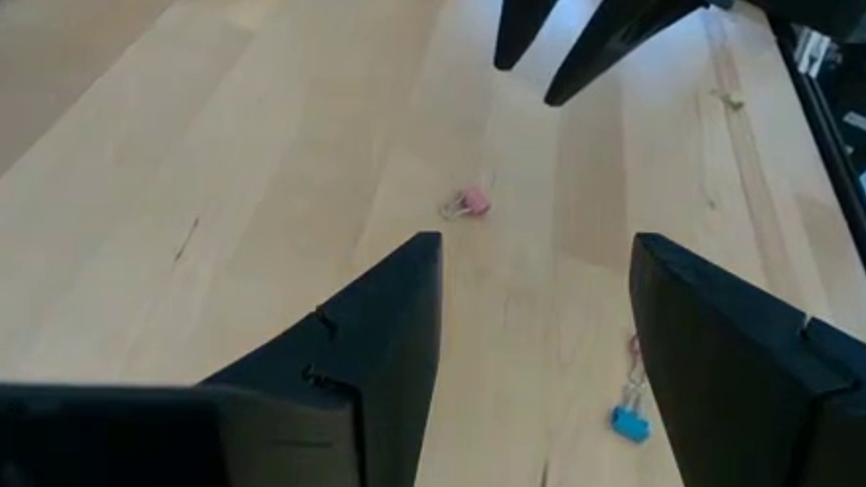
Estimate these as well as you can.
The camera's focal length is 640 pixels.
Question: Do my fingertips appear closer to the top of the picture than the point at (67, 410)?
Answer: Yes.

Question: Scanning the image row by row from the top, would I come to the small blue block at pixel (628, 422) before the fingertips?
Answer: No.

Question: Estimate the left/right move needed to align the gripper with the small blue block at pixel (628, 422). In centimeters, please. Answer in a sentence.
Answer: For the fingers to line up with the small blue block at pixel (628, 422), the hand should shift 6.3 centimeters right.

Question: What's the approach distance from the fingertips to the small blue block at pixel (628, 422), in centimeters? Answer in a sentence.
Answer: The forward offset of the small blue block at pixel (628, 422) from the gripper's fingertips along the gripper's axis is 12.7 centimeters.

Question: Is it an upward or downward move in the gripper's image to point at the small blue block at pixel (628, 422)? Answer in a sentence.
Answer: As shown by the wrist cam, the gripper reaches the small blue block at pixel (628, 422) in aim by moving down.

